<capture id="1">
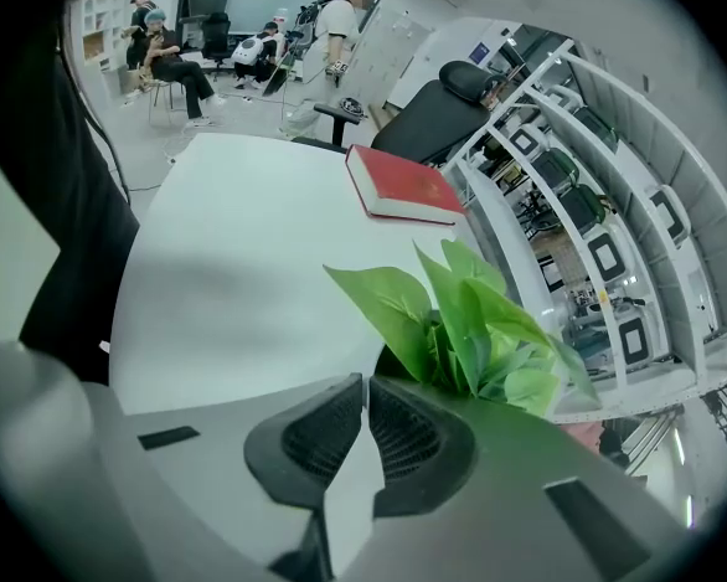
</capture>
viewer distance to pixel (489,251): 1.701 m
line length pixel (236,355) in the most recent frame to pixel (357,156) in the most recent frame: 0.399 m
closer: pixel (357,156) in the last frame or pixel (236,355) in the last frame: Pixel (236,355) in the last frame
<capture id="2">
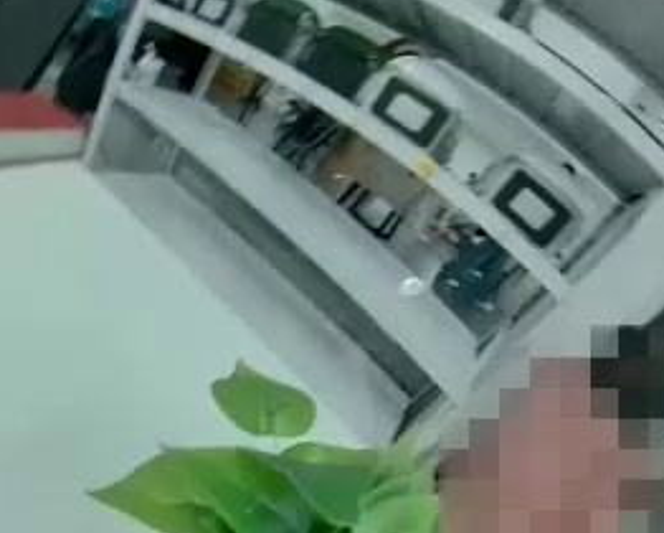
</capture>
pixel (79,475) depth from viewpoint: 0.192 m
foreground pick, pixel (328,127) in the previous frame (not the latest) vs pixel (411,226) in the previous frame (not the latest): Pixel (411,226) in the previous frame (not the latest)
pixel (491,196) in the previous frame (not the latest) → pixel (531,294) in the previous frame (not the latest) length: 0.874 m
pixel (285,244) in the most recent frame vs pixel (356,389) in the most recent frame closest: Pixel (356,389) in the most recent frame
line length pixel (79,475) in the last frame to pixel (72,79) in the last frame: 2.510 m
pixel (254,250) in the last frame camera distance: 2.150 m
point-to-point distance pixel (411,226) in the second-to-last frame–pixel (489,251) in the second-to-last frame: 1.813 m
